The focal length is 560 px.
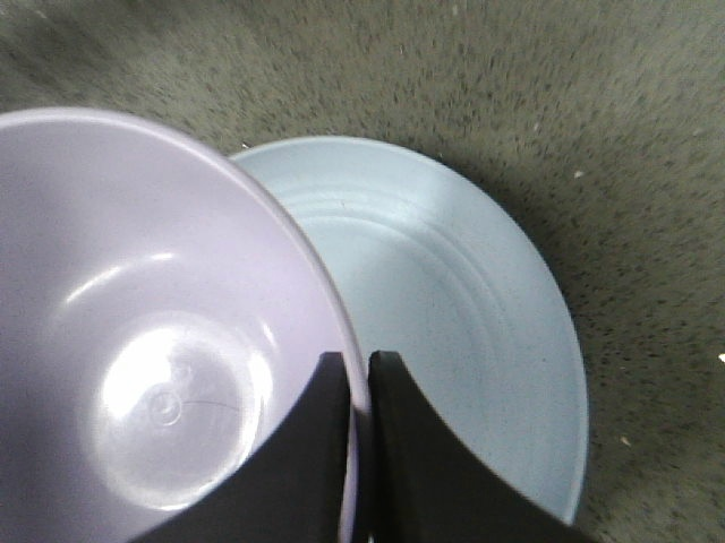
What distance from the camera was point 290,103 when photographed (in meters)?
0.30

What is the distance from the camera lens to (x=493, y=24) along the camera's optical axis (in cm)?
29.4

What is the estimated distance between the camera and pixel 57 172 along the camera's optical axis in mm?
135

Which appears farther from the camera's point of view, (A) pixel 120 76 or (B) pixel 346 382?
(A) pixel 120 76

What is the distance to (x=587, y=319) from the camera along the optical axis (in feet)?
0.80

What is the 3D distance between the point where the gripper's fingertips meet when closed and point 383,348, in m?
0.12

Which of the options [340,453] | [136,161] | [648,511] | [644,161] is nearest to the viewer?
[340,453]

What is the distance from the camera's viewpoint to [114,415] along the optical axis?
16.2 centimetres

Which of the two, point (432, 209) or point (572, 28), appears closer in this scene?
point (432, 209)

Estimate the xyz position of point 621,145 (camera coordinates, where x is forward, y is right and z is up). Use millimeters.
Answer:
(262, 121, 49)

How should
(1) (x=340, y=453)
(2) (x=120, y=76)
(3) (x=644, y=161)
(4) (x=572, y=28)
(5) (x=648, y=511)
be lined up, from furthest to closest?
1. (2) (x=120, y=76)
2. (4) (x=572, y=28)
3. (3) (x=644, y=161)
4. (5) (x=648, y=511)
5. (1) (x=340, y=453)

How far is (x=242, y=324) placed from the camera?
159mm

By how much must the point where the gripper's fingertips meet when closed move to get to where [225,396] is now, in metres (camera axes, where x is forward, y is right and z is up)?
(0.038, -0.038, -0.011)

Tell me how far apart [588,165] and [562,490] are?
0.469ft

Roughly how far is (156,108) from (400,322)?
19.3 centimetres

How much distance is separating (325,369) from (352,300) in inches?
5.67

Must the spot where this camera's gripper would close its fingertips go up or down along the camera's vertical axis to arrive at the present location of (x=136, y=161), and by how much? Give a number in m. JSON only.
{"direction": "up", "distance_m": 0.051}

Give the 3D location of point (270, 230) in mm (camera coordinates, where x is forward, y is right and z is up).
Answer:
(135, -22, 5)

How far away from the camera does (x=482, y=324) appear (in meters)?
0.23

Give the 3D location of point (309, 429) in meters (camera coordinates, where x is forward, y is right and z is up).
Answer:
(0.085, -0.008, -0.027)

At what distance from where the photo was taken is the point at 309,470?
73 mm

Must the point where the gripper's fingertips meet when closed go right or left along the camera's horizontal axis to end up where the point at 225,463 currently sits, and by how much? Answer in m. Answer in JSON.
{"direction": "left", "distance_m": 0.037}

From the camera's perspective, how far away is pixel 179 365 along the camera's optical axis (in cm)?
16.1

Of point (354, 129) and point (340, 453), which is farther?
point (354, 129)

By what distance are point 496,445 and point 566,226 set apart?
102 mm

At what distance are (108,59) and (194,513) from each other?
343 millimetres

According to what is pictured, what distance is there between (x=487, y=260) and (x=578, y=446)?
0.251ft
